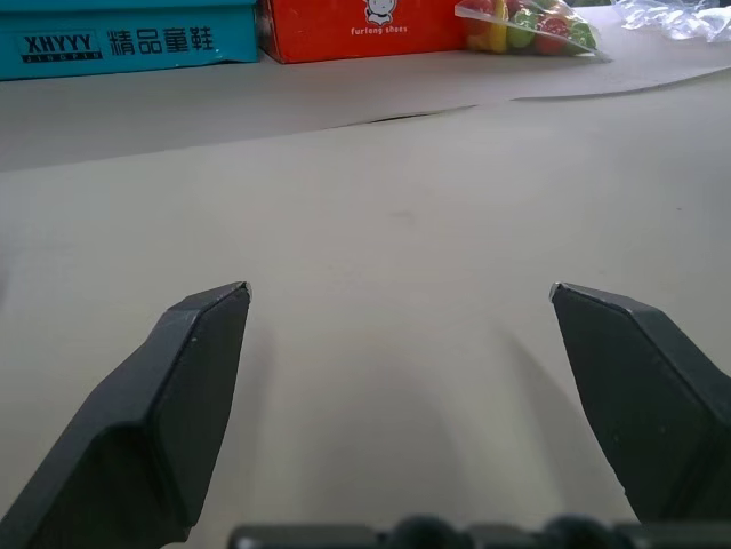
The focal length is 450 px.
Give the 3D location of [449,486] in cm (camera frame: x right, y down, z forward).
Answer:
(1.9, 4.8, 10.2)

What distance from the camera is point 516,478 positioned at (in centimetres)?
10.4

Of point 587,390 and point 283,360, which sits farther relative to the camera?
point 283,360

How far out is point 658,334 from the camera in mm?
72

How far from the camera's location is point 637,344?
7.3 cm

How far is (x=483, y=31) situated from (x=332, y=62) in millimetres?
147

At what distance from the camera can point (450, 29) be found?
43.1 cm

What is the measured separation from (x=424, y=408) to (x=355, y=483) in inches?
1.05

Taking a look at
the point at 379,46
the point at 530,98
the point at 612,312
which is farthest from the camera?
the point at 379,46

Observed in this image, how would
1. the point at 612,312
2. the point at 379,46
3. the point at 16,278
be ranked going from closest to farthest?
the point at 612,312
the point at 16,278
the point at 379,46

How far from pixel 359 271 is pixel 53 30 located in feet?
1.187

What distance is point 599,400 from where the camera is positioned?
0.278 ft

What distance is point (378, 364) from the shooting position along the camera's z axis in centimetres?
12.8

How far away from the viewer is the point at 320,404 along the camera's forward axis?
0.384ft

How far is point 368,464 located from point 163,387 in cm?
5.9

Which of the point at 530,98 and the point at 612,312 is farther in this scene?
the point at 530,98

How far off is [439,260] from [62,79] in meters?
0.376

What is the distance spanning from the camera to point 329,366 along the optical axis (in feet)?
0.417

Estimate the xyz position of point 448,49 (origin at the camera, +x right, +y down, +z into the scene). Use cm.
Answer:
(8.3, -22.4, 44.4)

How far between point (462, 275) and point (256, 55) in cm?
34.8

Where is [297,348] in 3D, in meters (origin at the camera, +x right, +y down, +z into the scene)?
(-0.020, 0.021, 0.132)

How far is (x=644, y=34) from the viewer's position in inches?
19.54

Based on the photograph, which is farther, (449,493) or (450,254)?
(450,254)
